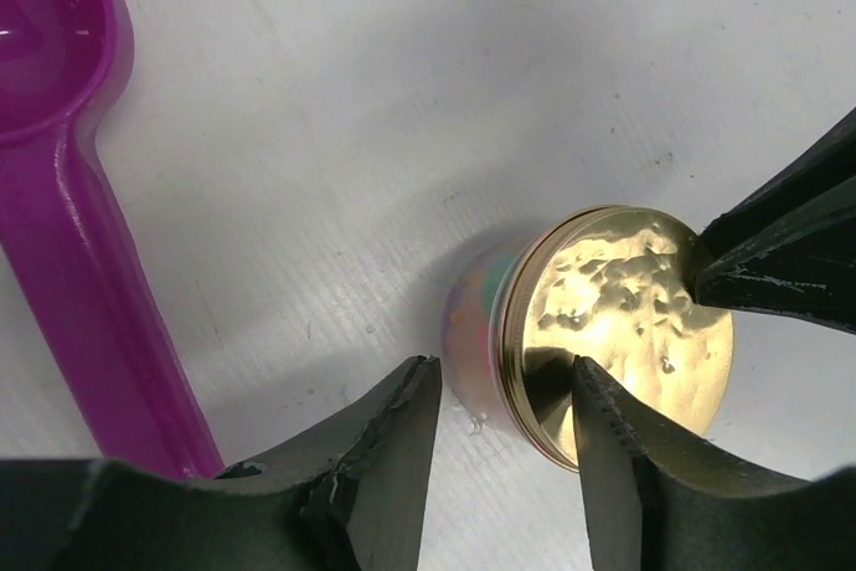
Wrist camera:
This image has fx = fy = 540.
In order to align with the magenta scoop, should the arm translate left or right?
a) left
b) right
a)
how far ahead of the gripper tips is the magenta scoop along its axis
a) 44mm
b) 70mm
a)
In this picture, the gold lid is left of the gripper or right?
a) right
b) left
a)
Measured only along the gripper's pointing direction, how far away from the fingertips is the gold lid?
21mm.
